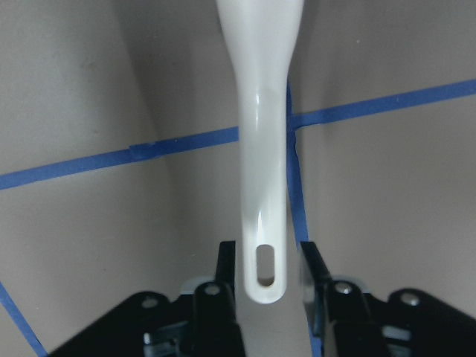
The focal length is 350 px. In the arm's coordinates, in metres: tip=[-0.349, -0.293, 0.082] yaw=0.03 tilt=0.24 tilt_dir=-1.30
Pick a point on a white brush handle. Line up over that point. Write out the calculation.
White brush handle: at (260, 27)
Going straight down, the gripper lands at: (263, 228)
Error right in the picture ≈ -0.002 m
Error up in the picture ≈ 0.098 m
Picture right, in the arm's axes = (cos(yaw), sin(yaw)) = (cos(0.03), sin(0.03)) = (1.000, 0.030)
Picture up, in the arm's axes = (-sin(yaw), cos(yaw)) = (-0.030, 1.000)
Move = error right × picture right + error up × picture up = -0.002 × (1.000, 0.030) + 0.098 × (-0.030, 1.000) = (-0.005, 0.098) m
New position = tip + move = (-0.349, -0.293) + (-0.005, 0.098) = (-0.354, -0.195) m
Distance to move = √((-0.005)² + 0.098²) = 0.098 m
Lined up already (within 0.02 m)? 0.098 ≥ 0.02, so no
